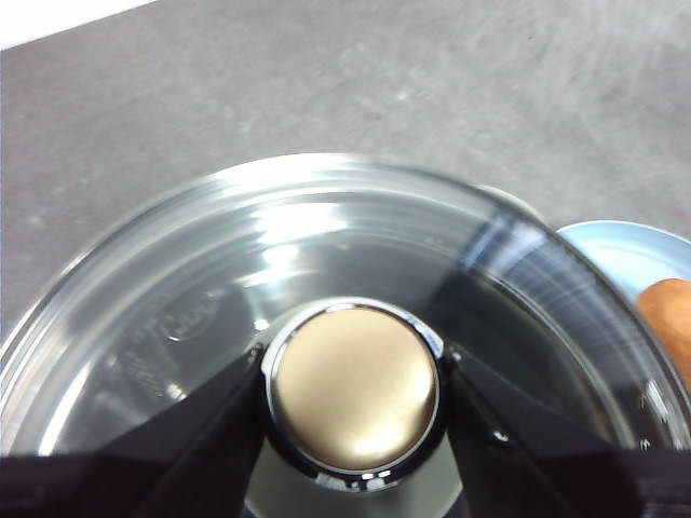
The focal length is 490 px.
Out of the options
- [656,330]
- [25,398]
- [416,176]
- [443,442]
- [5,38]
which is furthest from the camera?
[5,38]

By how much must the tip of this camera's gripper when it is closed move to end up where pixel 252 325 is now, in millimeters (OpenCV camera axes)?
(-41, 0, 66)

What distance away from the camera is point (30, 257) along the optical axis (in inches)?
14.24

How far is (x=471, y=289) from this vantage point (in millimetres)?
199

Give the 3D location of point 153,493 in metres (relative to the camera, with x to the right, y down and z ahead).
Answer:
(-0.030, 0.035, 0.074)

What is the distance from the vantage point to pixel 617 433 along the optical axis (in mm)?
176

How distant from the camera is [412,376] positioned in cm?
10.8

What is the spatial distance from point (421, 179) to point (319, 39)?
38.6 cm

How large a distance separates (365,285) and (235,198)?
6.3 centimetres

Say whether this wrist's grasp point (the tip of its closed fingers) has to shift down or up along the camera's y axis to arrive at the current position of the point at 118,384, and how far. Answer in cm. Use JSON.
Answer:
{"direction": "down", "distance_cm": 2.0}

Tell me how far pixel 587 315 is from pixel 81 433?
0.620 feet

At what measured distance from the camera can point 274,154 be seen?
43.0 centimetres

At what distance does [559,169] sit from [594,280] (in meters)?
0.286

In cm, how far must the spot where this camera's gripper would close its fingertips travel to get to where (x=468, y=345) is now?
7.9

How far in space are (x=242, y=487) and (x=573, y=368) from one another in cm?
13.2

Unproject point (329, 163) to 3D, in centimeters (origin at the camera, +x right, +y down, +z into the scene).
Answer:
(-1.0, -3.9, 20.1)

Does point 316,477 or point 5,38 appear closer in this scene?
point 316,477

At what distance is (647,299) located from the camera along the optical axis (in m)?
0.328

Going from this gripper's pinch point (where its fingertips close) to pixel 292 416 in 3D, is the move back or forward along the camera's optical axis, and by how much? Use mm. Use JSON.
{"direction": "back", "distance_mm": 29}

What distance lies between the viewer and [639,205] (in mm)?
425

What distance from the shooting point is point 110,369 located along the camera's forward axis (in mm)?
182

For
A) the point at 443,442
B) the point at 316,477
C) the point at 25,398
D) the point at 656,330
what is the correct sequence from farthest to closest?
1. the point at 656,330
2. the point at 25,398
3. the point at 443,442
4. the point at 316,477

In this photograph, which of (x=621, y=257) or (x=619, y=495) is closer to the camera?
(x=619, y=495)

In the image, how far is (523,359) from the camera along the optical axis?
0.192 metres

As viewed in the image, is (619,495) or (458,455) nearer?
(619,495)

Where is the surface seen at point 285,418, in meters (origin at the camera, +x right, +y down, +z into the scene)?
(-0.014, 0.034, 0.104)

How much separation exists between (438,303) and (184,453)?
5.34 inches
